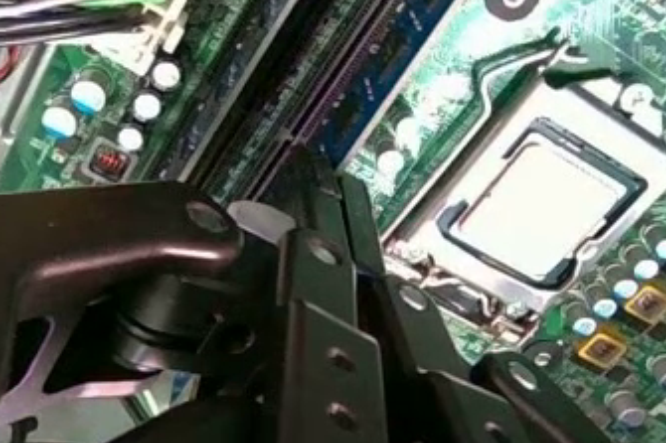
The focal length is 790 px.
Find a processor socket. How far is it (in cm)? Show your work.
Pixel: (549, 183)
Endpoints: (468, 282), (615, 105)
Apparent size = sqrt((615 - 468)**2 + (282 - 105)**2) = 230 px
Actual size ~ 5.6 cm
Depth = focal length * actual size / apparent size = 790 * 5.6 / 230 = 19.2 cm
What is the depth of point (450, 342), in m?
0.12
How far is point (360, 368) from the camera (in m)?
0.10
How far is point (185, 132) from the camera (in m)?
0.18
